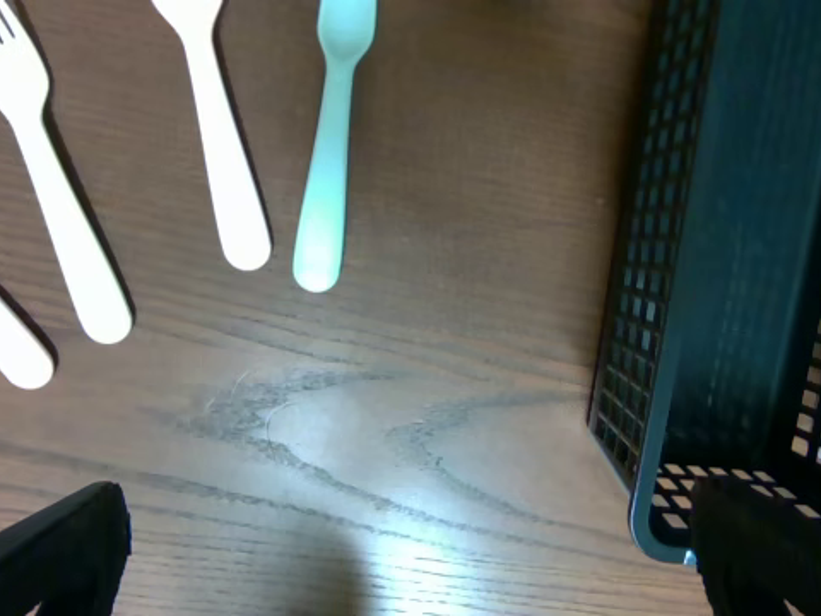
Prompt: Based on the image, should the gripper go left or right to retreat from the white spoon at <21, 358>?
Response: Right.

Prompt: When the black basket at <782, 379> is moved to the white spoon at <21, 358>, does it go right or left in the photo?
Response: Left.

